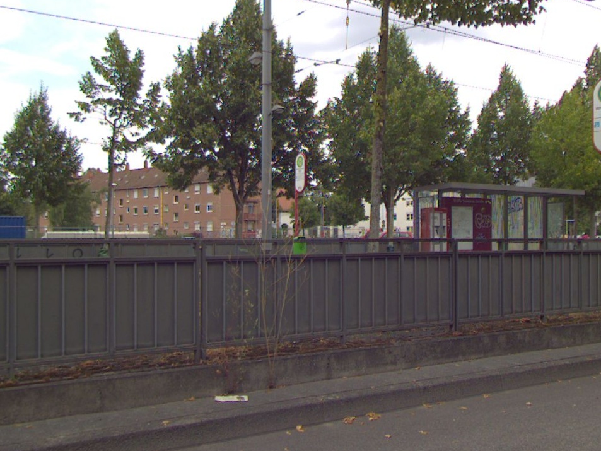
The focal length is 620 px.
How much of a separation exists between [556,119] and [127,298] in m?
25.8

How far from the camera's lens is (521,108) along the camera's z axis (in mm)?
40170

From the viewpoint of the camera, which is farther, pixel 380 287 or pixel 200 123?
pixel 200 123

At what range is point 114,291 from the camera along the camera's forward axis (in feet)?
15.2

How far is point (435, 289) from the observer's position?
21.1 ft

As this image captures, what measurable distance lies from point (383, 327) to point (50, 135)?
24073mm

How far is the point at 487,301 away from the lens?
6884 mm

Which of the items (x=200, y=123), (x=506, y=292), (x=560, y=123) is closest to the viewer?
(x=506, y=292)

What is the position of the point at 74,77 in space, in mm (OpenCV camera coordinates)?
(-5898, -3693, 16008)

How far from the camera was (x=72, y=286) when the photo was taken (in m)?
4.46

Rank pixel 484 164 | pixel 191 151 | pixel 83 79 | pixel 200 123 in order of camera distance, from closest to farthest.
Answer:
pixel 83 79
pixel 200 123
pixel 191 151
pixel 484 164

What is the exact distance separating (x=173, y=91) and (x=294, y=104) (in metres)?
7.08

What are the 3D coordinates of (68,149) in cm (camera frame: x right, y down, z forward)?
(-1026, -322, 2713)

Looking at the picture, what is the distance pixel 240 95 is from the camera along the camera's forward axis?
2879 centimetres

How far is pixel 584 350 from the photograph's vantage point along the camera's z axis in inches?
264

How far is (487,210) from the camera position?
24527mm

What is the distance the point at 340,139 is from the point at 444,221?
12.7 metres

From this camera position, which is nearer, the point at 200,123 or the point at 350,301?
the point at 350,301

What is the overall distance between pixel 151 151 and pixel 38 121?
625 centimetres

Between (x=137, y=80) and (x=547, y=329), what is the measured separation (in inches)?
530

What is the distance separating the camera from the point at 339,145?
34.2m

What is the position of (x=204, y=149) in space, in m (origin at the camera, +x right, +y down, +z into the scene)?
(-4.86, -3.65, 31.00)

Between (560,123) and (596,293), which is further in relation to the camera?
(560,123)
